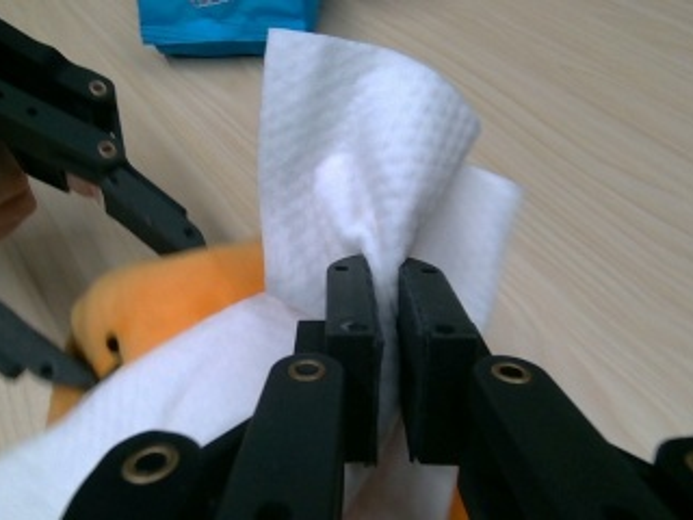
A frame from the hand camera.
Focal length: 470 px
i need the depth for the wipe at pixel [362, 172]
Answer:
11.6 cm.
What's the z-distance of the toy at pixel [167, 302] from the camera?
Answer:
12.0 cm.
The point at [683, 63] is how far from the camera?
Answer:
31.1 cm.
Depth to the point at [577, 87], please.
Answer:
30.1 cm.
Where along the depth axis is the point at [665, 161], counting from the camera?
Answer:
26.5 cm.
Please compute the straight-line distance between the toy at pixel [167, 302] and the point at [577, 87].
Answer:
29.0 cm.
